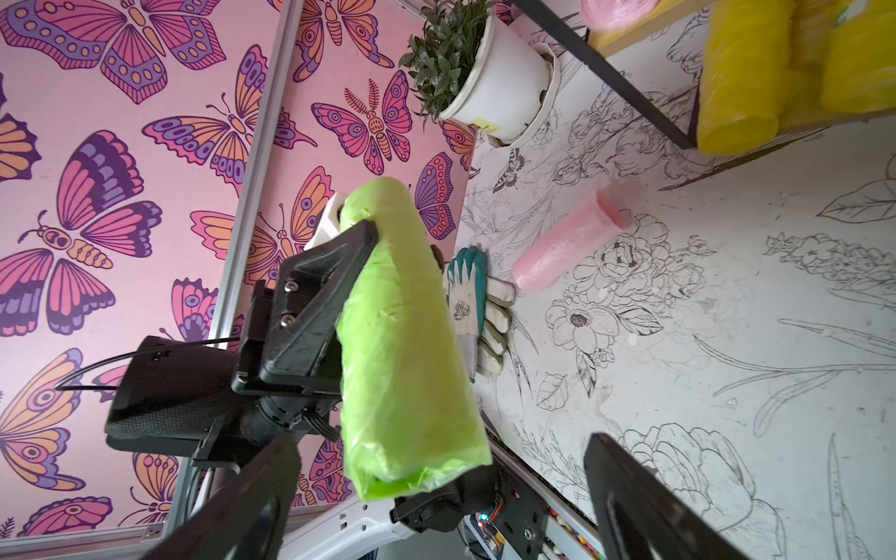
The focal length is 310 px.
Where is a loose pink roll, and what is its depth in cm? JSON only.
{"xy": [567, 248], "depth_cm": 36.9}
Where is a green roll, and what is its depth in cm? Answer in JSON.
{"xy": [406, 339], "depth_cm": 12.1}
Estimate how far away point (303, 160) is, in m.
0.592
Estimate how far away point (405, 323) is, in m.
0.124
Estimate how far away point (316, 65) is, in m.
0.591
